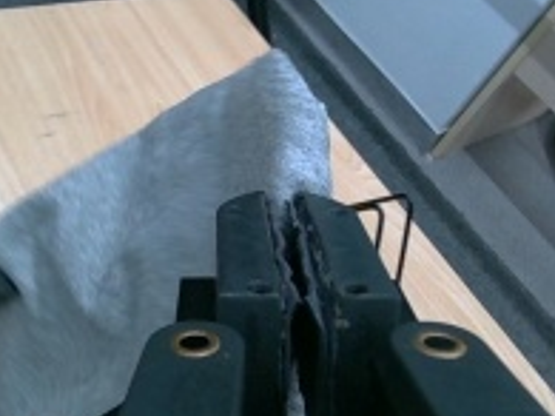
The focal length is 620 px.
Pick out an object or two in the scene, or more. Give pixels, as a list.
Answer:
- grey cloth (126, 237)

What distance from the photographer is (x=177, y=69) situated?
0.644 m

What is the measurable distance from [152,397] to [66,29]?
625mm

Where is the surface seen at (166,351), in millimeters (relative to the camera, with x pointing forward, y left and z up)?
(68, 12, -16)

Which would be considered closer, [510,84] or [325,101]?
[510,84]

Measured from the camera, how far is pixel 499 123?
6.012 ft

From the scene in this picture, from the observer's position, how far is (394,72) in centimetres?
173.6

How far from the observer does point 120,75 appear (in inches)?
23.83

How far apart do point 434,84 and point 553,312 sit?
25.15 inches

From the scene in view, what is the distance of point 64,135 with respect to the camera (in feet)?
1.754

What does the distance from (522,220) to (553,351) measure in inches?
15.19

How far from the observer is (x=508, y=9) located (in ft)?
4.764

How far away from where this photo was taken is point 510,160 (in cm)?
186.1

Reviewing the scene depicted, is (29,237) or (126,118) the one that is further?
(126,118)

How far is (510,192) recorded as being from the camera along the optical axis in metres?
1.765

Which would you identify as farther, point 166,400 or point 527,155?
point 527,155

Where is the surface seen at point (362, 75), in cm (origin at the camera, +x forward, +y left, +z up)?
(181.5, -24.3, 38.4)

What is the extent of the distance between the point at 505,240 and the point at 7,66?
137.5cm
